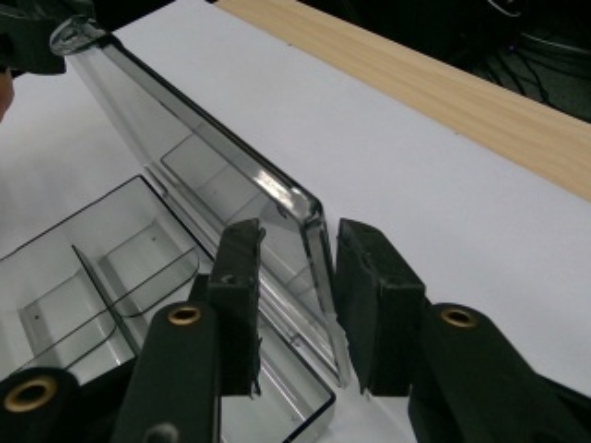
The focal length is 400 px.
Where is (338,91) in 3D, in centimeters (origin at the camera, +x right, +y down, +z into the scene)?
(3.7, -11.4, 35.7)

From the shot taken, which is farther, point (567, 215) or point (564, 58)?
point (564, 58)

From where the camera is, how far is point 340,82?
365 millimetres

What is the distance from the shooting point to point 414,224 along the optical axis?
0.266 m

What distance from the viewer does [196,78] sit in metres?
0.391

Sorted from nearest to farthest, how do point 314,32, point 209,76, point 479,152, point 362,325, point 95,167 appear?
point 362,325 → point 479,152 → point 95,167 → point 209,76 → point 314,32

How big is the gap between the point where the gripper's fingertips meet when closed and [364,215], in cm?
16.9

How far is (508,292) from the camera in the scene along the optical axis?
23.4cm

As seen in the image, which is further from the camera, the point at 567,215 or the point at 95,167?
the point at 95,167

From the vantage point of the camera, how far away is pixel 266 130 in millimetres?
335

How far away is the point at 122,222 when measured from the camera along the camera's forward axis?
26.1cm

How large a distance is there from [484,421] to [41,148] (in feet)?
1.338

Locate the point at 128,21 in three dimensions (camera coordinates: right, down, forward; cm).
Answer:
(-21.7, -26.1, 50.0)

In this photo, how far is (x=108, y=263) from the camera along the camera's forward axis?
10.44 inches

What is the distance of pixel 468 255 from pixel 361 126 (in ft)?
0.438

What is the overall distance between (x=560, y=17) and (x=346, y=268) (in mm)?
1717

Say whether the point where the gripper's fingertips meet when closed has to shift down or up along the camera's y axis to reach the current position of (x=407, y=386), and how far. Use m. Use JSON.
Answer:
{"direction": "down", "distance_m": 0.023}

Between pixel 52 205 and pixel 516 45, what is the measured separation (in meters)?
1.616

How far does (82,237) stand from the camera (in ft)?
0.807

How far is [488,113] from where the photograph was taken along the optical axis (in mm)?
349

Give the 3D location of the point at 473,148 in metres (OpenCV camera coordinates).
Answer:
(0.128, -0.053, 0.302)

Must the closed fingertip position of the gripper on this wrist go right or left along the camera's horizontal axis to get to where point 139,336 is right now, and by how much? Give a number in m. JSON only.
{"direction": "left", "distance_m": 0.091}

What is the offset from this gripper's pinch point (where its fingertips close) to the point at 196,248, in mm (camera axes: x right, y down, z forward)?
(-57, 7, 122)

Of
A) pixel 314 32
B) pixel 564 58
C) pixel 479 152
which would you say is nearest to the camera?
pixel 479 152

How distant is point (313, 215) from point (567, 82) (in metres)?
1.566

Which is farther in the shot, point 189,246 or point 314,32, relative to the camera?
point 314,32

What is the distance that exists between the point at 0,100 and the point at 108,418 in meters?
0.219
